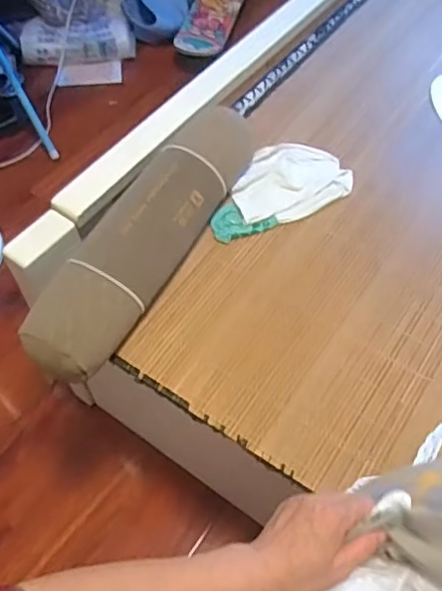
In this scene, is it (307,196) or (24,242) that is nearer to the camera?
(24,242)

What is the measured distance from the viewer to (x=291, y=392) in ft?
2.54

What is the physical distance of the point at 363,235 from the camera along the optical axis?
3.027 ft

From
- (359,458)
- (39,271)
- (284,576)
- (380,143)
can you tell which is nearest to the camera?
(284,576)

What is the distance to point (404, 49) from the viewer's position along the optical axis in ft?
3.90

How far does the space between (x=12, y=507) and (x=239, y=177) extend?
73.1cm

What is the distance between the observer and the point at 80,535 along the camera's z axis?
1.07 m

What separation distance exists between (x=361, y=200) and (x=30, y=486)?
79.9 centimetres

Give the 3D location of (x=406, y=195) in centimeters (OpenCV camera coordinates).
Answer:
(30.6, -16.3, 96.7)

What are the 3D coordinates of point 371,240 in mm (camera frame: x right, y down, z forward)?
(236, -85, 917)

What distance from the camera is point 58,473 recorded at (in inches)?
44.32

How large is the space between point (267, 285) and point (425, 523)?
18.56 inches

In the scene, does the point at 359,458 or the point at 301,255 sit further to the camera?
the point at 301,255

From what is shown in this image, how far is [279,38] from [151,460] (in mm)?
811

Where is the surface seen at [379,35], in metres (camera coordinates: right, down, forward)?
(0.322, -0.523, 1.205)

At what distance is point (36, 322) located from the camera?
747 millimetres

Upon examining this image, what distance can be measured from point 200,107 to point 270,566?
74.1 centimetres

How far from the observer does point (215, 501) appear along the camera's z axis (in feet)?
3.52

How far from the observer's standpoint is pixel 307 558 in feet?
1.54

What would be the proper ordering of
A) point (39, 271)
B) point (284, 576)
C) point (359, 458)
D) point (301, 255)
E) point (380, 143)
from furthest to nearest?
point (380, 143), point (301, 255), point (39, 271), point (359, 458), point (284, 576)

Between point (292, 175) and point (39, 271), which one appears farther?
point (292, 175)

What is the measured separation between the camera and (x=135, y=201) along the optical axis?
0.84 meters

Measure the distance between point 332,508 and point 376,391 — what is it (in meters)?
0.31
